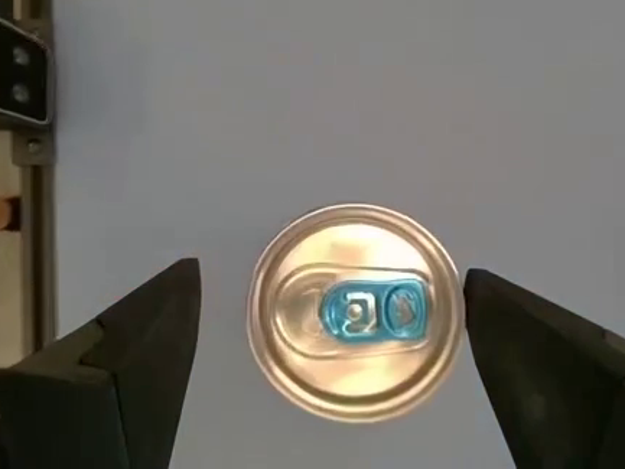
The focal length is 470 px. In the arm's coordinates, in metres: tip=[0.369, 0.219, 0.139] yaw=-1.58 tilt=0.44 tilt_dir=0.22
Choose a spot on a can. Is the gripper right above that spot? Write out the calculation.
Can: at (355, 302)
Spot straight below the gripper: (338, 286)
Gap right in the picture ~ 0.004 m
Gap up in the picture ~ -0.004 m
Picture right, in the arm's axes = (cos(yaw), sin(yaw)) = (cos(-1.58), sin(-1.58)) = (-0.009, -1.000)
Picture up, in the arm's axes = (-sin(yaw), cos(yaw)) = (1.000, -0.009)
Move = gap right * picture right + gap up * picture up = 0.004 * (-0.009, -1.000) + (-0.004) * (1.000, -0.009) = (-0.004, -0.004) m
Target = tip + move = (0.369, 0.219) + (-0.004, -0.004) = (0.365, 0.215) m
Length of the move = sqrt((-0.004)**2 + (-0.004)**2) = 0.006 m
Lined up (within 0.02 m)? 0.006 < 0.02, so yes
